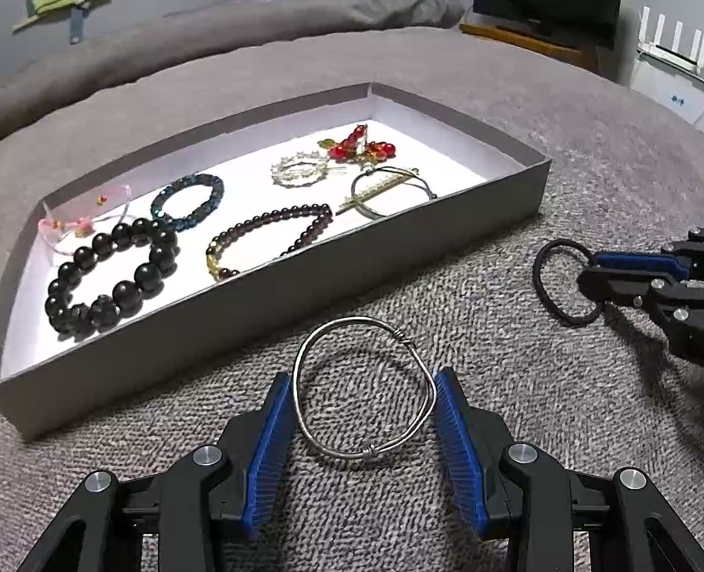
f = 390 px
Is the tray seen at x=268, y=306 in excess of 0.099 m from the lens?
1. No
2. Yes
2.
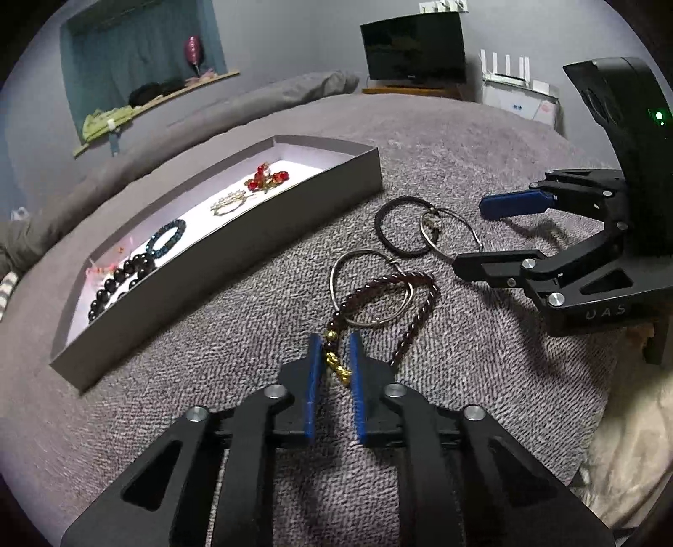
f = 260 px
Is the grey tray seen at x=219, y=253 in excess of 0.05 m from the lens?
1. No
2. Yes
2.
